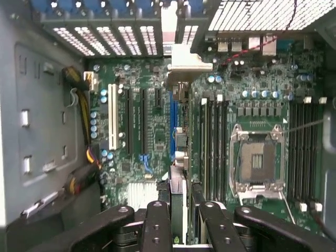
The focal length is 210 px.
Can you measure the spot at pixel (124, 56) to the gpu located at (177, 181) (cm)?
I'd say 19.7 centimeters.
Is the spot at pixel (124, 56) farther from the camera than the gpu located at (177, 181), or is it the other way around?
It would be the spot at pixel (124, 56).
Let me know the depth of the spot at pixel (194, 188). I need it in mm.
The spot at pixel (194, 188) sits about 140 millimeters away.
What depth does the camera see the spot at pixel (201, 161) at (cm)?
I'd say 28.5 centimeters.
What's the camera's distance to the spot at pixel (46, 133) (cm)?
The spot at pixel (46, 133) sits about 19.8 centimeters away.
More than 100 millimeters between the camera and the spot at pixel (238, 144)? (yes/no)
Yes
